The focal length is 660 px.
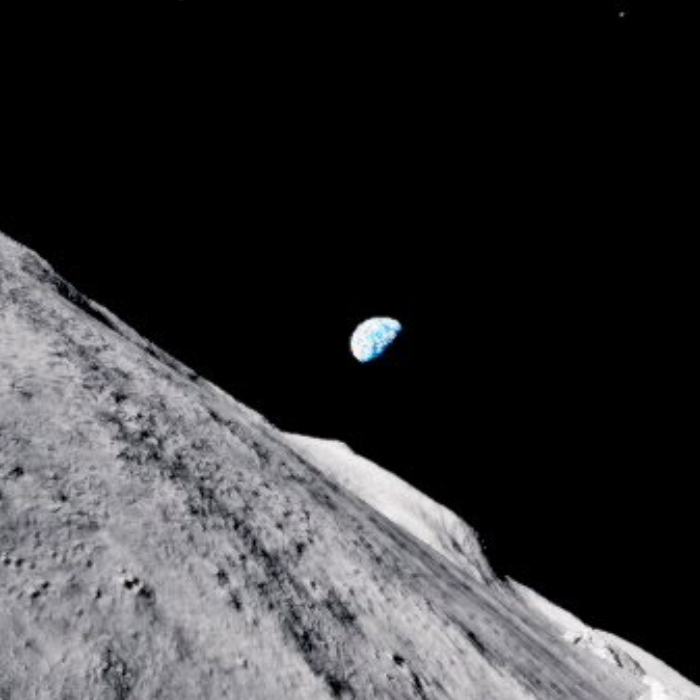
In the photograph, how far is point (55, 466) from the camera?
1990 cm

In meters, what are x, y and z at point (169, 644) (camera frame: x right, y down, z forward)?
(-4.12, 6.74, 14.36)

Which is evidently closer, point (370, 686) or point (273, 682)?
point (273, 682)

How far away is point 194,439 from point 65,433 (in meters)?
17.0

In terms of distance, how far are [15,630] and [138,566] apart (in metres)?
5.82

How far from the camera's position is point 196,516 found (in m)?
24.7

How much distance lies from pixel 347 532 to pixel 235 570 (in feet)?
84.6

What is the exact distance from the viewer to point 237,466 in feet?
137

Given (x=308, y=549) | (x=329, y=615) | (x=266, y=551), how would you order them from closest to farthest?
(x=329, y=615), (x=266, y=551), (x=308, y=549)

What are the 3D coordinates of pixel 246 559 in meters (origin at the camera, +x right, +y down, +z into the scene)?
(-3.85, 7.78, 23.59)

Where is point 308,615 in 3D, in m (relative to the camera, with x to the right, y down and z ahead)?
(-1.48, 9.25, 22.17)

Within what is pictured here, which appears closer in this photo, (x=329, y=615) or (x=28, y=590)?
(x=28, y=590)

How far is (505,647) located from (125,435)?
29.0 meters

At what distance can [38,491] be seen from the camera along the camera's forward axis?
1741 centimetres

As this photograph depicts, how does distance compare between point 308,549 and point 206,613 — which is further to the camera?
point 308,549

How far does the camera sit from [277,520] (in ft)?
110

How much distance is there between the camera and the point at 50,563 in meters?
14.3

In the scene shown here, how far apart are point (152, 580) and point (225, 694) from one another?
13.6 ft

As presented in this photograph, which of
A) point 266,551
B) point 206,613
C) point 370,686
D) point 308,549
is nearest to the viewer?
point 206,613

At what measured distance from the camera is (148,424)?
35173 millimetres

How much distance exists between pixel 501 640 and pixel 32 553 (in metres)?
38.6

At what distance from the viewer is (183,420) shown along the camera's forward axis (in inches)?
1781

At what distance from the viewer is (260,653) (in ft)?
55.6
